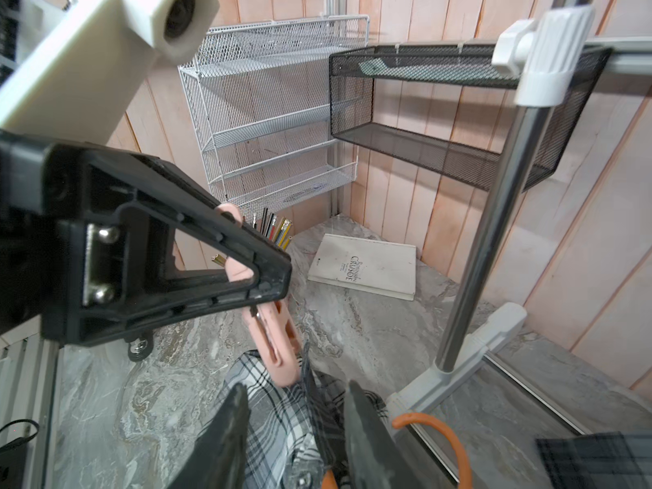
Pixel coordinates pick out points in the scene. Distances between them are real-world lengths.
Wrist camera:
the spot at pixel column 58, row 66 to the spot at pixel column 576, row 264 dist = 605mm.
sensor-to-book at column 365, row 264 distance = 623mm.
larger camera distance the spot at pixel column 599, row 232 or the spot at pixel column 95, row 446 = The spot at pixel column 599, row 232.
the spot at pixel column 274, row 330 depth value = 112mm.
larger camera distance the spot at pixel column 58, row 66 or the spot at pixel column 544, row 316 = The spot at pixel column 544, row 316.
